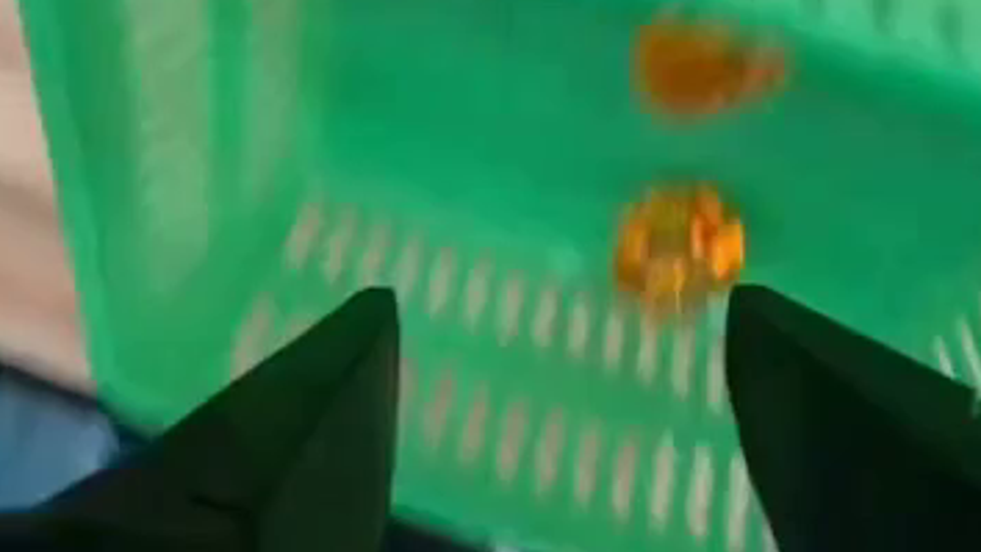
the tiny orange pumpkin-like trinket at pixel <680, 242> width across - 0.9 in
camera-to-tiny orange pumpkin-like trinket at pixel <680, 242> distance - 6.3 in
